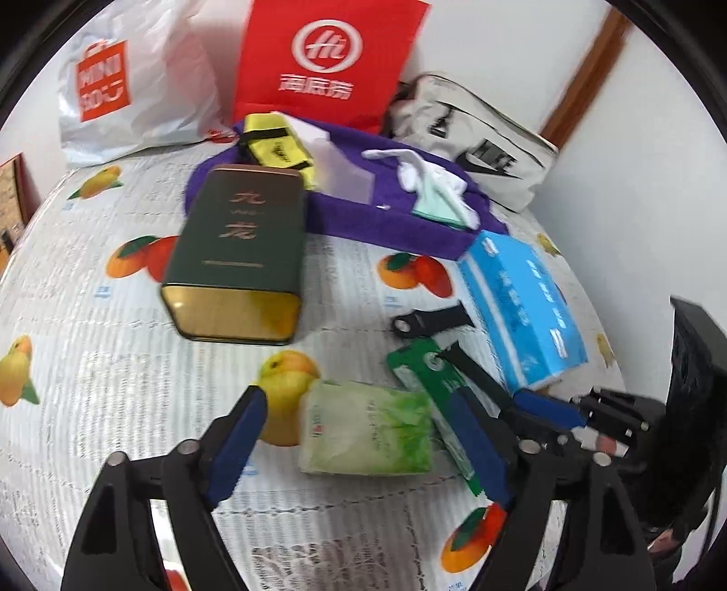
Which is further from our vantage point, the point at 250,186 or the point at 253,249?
the point at 250,186

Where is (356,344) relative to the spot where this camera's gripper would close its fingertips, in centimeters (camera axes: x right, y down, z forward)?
(-0.1, -1.4, 7.2)

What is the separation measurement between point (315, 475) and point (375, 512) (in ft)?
0.146

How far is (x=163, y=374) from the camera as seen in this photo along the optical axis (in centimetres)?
14.4

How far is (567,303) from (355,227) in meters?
0.360

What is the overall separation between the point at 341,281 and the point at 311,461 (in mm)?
147

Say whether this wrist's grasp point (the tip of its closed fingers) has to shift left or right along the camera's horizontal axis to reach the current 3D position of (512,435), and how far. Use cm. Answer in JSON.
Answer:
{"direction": "right", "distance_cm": 5.1}

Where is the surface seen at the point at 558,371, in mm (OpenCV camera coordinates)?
(161, 45, 181)

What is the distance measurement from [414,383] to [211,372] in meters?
0.140

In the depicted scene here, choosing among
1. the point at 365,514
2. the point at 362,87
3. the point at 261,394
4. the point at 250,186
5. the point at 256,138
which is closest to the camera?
the point at 261,394

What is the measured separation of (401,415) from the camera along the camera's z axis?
151mm

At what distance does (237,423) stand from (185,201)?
21.3 centimetres

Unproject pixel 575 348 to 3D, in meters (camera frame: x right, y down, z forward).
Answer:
(0.201, 0.030, 0.201)

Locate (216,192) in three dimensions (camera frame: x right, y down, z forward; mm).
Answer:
(-94, -81, 154)

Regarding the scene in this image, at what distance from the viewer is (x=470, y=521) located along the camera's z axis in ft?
0.487

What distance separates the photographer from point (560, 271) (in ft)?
1.358

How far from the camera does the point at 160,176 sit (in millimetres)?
230

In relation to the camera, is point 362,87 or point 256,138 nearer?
point 256,138

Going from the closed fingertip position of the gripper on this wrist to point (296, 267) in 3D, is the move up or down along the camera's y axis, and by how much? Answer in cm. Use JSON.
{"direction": "up", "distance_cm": 6.0}

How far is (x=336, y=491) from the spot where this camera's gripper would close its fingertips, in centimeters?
7.1

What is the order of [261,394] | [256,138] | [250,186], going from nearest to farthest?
[261,394]
[250,186]
[256,138]

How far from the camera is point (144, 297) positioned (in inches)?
6.42

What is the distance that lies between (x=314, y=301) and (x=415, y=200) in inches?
8.46

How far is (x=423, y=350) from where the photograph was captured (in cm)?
21.8

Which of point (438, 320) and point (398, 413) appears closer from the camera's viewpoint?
point (398, 413)

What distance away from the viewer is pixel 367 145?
35.9cm

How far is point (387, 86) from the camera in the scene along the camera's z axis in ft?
0.969
